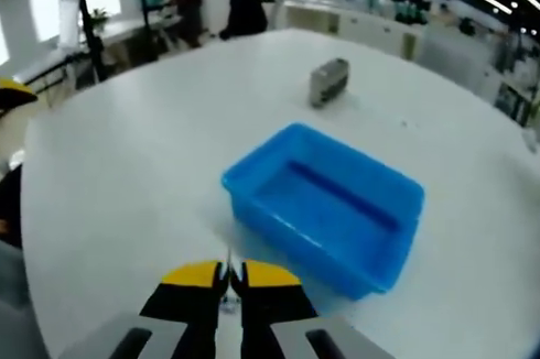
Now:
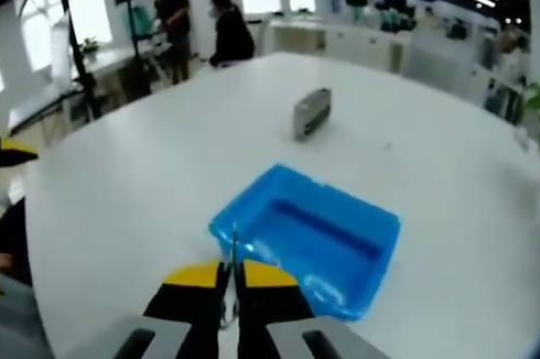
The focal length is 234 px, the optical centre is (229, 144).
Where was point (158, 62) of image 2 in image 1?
[167, 34]
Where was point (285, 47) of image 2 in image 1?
[299, 26]
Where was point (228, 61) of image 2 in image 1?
[240, 35]
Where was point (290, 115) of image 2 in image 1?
[306, 82]
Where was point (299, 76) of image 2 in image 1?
[313, 51]
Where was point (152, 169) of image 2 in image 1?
[159, 127]
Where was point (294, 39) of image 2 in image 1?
[307, 20]
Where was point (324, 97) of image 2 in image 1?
[342, 68]
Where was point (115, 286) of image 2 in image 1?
[110, 249]
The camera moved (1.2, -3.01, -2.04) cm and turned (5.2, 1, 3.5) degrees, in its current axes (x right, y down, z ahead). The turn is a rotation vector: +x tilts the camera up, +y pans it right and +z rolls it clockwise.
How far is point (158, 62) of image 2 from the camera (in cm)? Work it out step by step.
Match in image 1: (167, 34)
Lens distortion: too large to triangulate
Estimated depth ≈ 202.9 cm
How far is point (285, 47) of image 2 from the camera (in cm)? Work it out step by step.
Match in image 1: (299, 26)
Lens distortion: too large to triangulate
Estimated depth ≈ 296.8 cm
